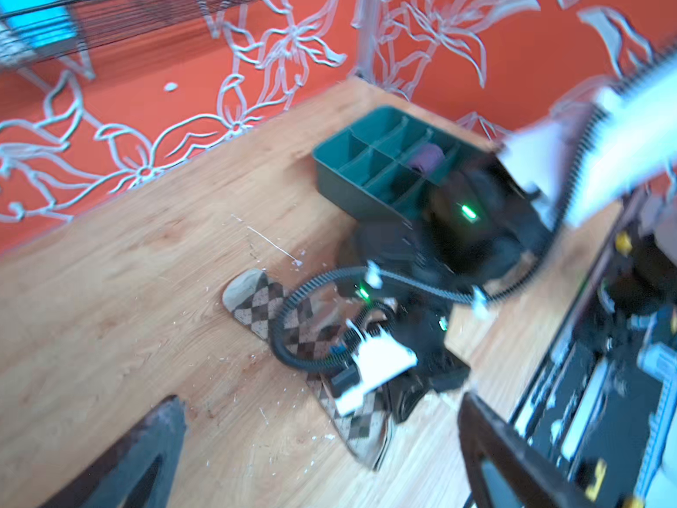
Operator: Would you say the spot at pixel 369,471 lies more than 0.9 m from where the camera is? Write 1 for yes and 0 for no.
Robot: 0
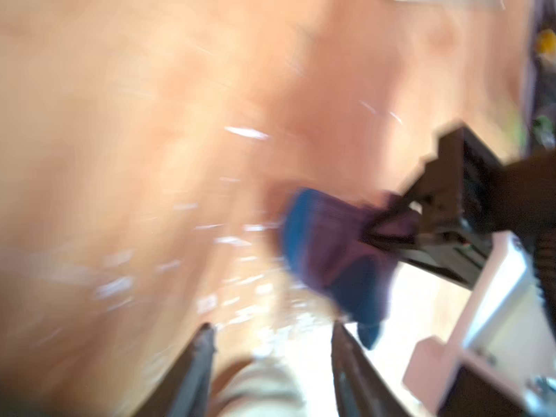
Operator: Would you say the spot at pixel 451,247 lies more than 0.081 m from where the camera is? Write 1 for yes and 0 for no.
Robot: 1
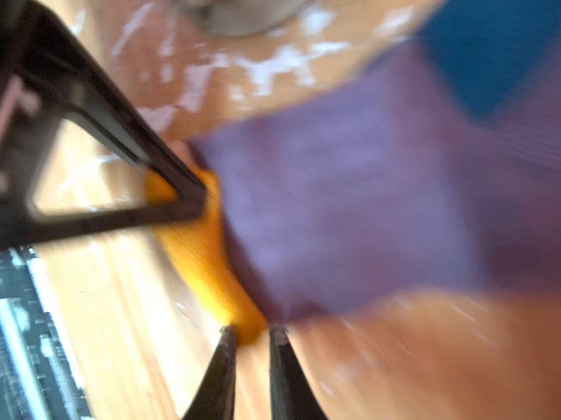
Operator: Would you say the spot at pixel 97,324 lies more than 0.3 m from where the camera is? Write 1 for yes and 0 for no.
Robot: 0
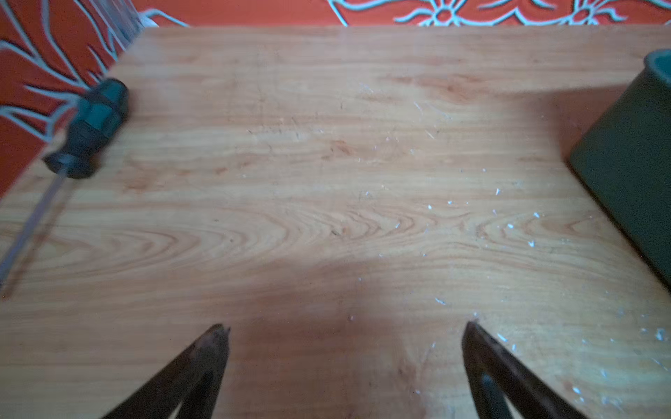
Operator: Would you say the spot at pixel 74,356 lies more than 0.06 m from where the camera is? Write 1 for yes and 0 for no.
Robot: 1
